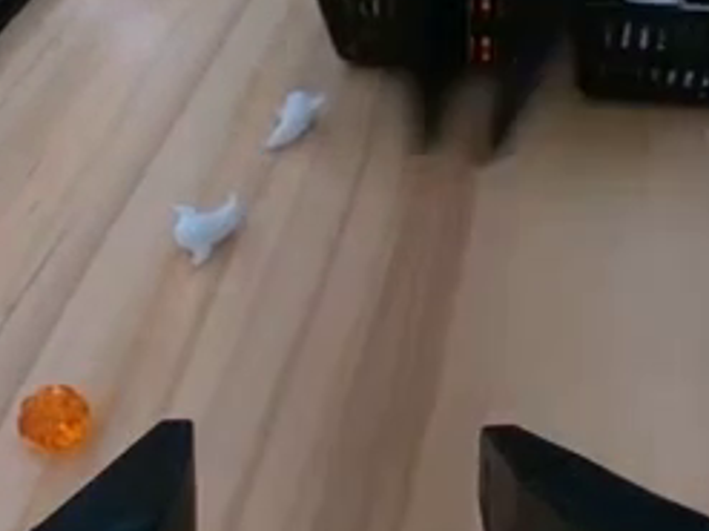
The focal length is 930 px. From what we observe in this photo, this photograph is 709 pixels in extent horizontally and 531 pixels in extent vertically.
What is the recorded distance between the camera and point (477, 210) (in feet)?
1.221

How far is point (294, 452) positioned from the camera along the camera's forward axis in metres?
0.294

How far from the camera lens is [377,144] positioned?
408 millimetres

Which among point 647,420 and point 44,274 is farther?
point 44,274

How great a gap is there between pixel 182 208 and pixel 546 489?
11.97 inches

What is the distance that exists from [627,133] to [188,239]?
0.189 meters

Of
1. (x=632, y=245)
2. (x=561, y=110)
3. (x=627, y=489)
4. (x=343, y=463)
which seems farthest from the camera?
(x=561, y=110)

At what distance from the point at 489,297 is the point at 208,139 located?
156 mm

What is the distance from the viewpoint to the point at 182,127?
1.406 ft

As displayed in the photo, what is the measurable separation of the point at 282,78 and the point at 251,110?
0.029 m

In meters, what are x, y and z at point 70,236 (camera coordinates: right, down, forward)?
(-0.118, -0.012, 0.378)

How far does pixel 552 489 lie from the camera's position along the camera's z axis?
0.090m

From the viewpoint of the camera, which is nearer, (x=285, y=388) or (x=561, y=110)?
(x=285, y=388)

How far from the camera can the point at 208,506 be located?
0.281 metres

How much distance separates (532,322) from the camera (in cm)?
32.8

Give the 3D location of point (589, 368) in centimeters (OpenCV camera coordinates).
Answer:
(7.7, 3.5, 31.2)

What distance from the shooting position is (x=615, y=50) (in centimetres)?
39.1

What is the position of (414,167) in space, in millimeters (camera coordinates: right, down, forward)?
(24, -40, 395)

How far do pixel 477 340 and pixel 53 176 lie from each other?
20.6 cm

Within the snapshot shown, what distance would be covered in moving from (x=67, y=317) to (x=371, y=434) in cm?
12.8

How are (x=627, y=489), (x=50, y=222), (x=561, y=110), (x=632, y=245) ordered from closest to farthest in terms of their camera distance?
(x=627, y=489)
(x=632, y=245)
(x=50, y=222)
(x=561, y=110)

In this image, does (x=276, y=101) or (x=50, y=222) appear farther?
(x=276, y=101)

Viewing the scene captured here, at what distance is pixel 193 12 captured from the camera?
508 millimetres
